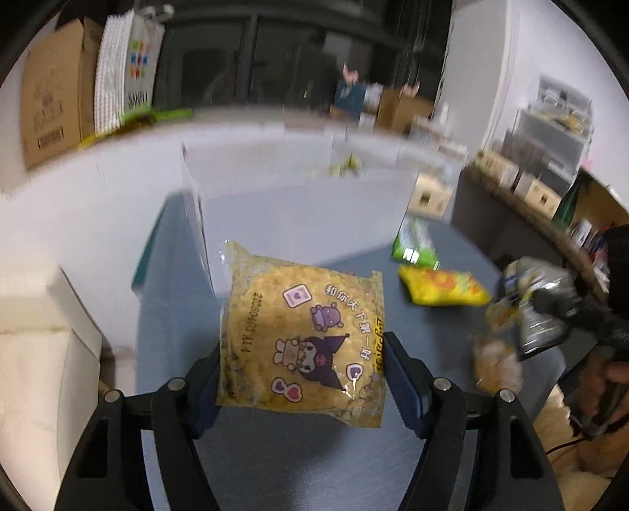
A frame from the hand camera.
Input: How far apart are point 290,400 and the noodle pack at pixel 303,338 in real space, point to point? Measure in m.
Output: 0.026 m
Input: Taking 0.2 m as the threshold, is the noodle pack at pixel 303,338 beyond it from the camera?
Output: No
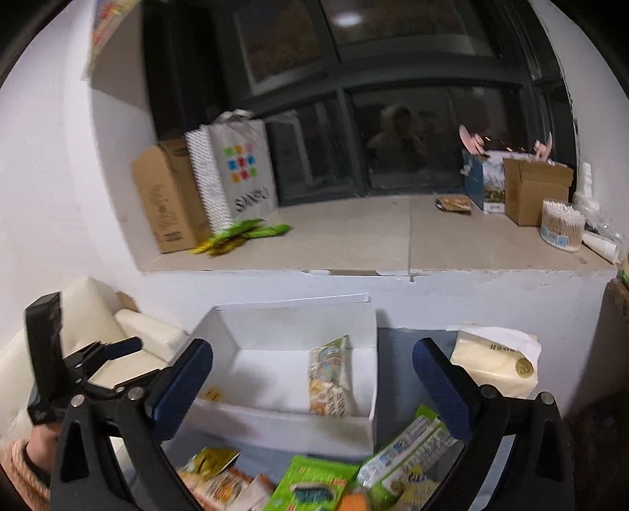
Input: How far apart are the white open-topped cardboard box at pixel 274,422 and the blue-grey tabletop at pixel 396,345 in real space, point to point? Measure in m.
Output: 0.268 m
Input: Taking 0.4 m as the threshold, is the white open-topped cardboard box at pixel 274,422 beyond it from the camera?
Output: No
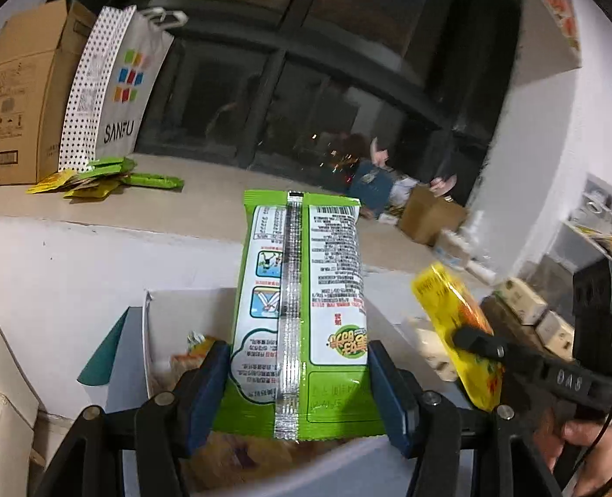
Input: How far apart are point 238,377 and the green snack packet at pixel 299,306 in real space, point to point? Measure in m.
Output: 0.043 m
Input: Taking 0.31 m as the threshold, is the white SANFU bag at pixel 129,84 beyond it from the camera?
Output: Yes
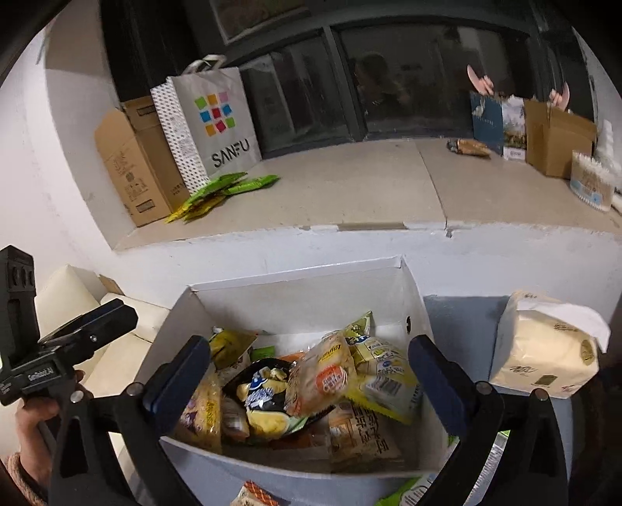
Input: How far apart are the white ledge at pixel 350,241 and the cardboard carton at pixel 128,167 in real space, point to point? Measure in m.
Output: 0.685 m
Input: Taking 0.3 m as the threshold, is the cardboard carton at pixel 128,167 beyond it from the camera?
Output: Yes
